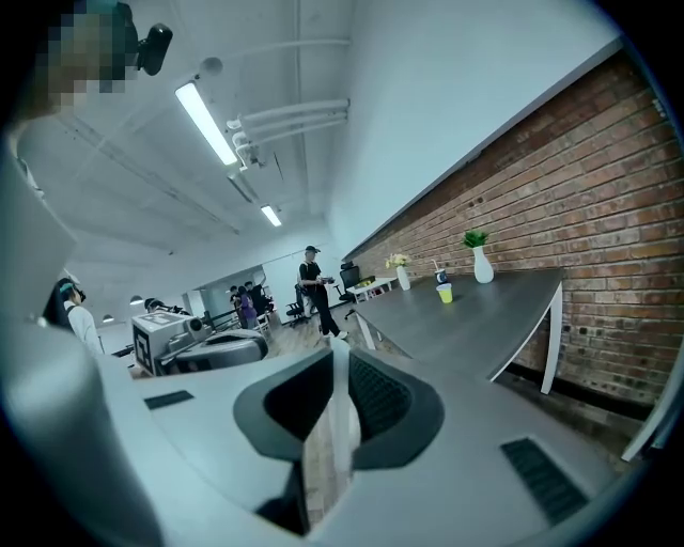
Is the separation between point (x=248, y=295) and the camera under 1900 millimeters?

nope

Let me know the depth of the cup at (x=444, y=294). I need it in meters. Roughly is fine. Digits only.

0.72

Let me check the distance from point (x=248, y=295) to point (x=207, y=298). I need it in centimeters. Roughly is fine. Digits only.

238

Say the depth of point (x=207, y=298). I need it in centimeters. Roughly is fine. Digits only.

475

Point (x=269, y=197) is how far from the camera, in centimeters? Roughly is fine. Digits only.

290

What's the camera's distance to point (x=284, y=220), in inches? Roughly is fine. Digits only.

195

